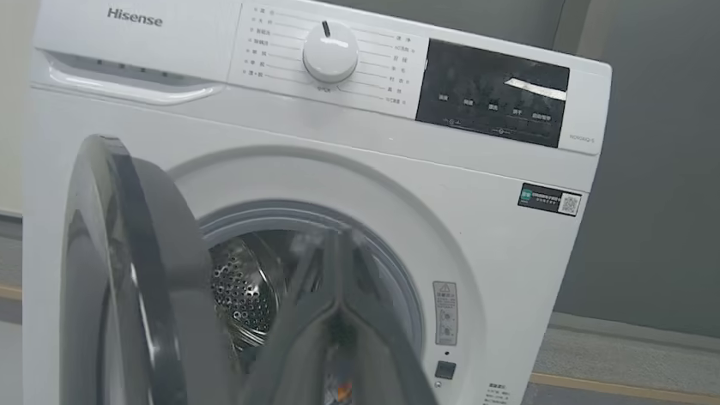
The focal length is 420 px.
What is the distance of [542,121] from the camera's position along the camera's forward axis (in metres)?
0.440

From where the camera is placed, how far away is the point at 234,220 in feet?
1.525

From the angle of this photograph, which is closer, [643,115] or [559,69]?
[559,69]

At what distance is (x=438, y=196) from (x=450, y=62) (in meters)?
0.137

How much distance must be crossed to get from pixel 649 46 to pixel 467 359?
55.14 inches

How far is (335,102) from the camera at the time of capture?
42.8cm

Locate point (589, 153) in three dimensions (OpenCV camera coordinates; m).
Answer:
(0.244, -0.052, 0.448)

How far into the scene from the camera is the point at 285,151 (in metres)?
0.444

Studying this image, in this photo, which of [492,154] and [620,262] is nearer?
[492,154]

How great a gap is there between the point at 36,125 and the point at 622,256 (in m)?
1.769

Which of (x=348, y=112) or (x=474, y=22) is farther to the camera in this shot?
(x=474, y=22)

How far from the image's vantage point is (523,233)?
46.2 centimetres

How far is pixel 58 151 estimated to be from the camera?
16.72 inches

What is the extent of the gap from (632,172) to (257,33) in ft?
4.975

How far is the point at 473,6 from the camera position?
1.348 m

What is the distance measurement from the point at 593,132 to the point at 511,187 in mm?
103

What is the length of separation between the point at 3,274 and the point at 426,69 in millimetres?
1472

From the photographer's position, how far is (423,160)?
443 mm

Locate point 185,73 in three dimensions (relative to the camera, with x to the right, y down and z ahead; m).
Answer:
(-0.172, -0.128, 0.417)

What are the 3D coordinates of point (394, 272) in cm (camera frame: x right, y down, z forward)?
(4.0, 8.2, 48.1)

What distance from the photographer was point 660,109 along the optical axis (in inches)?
56.72
